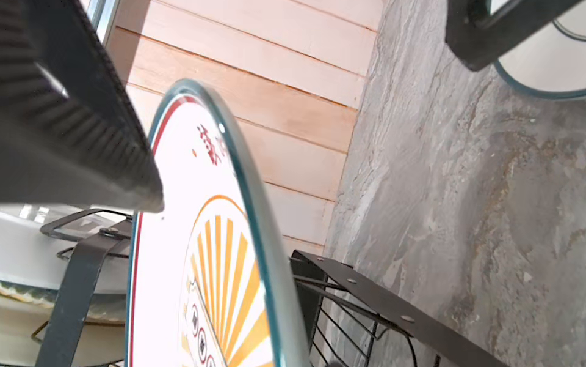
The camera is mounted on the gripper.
<question>nearer the camera? the spot at pixel (522, 218) or the spot at pixel (311, 231)</question>
<answer>The spot at pixel (522, 218)</answer>
<question>Work out how far the spot at pixel (282, 350) is from the camera's viewpoint. Roughly is fine. Write numbers in words.</question>
<answer>Seven centimetres</answer>
<question>Does the gap between the lens and the spot at pixel (323, 218) exceed 80 centimetres? (Y/N)</question>
<answer>N</answer>
<question>What is the true 3D distance from the spot at pixel (301, 6) to the spot at pixel (499, 240)? Roughly is fine. Write numbers in words.</question>
<answer>Forty-seven centimetres</answer>
<question>Which one is deeper in the image, the spot at pixel (546, 321) or the spot at pixel (301, 6)?</question>
<answer>The spot at pixel (301, 6)</answer>
<question>Q: distance between the spot at pixel (311, 231) and the spot at pixel (522, 218)? Roughly is fine. Write numbers in words.</question>
<answer>Forty centimetres</answer>
<question>What's the distance from my viewpoint to the spot at pixel (499, 240)? Roughly is fine. Write numbers in words.</question>
<answer>Twenty-six centimetres</answer>
<question>The spot at pixel (546, 321) from the spot at pixel (323, 218), distance? Roughly is fine. Write numbers in words.</question>
<answer>Forty-two centimetres</answer>
